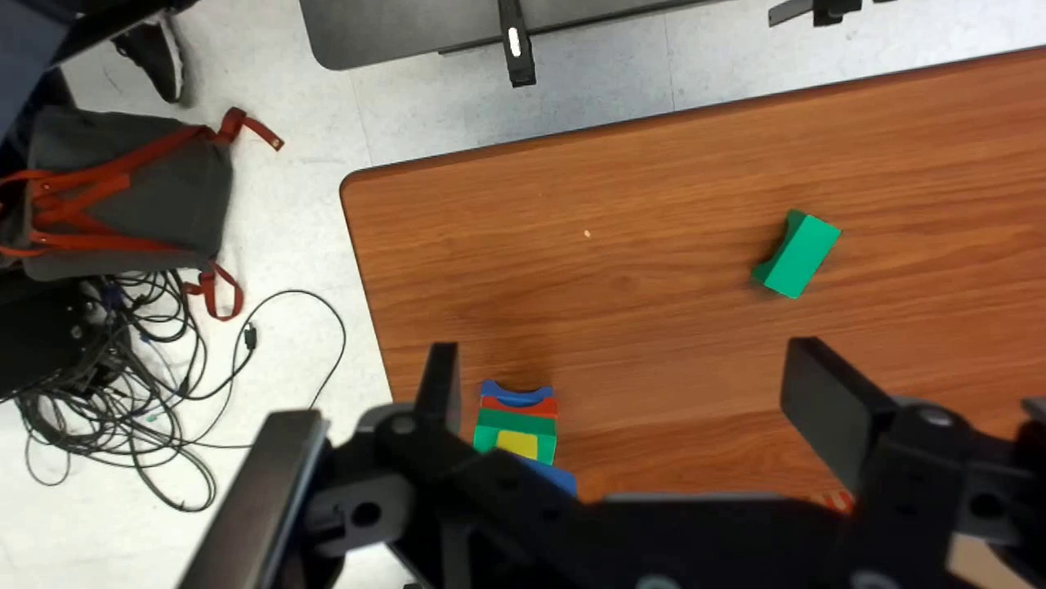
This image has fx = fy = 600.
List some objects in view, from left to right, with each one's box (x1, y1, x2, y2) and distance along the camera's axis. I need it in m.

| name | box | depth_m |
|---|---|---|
| black cable | [0, 272, 347, 512] | 1.437 |
| gray backpack | [0, 107, 283, 321] | 1.036 |
| black shoe | [112, 16, 184, 104] | 1.113 |
| green block | [473, 408, 557, 465] | 0.447 |
| blue block | [481, 380, 553, 407] | 0.518 |
| red block | [481, 397, 558, 420] | 0.482 |
| green block | [753, 210, 841, 299] | 0.444 |

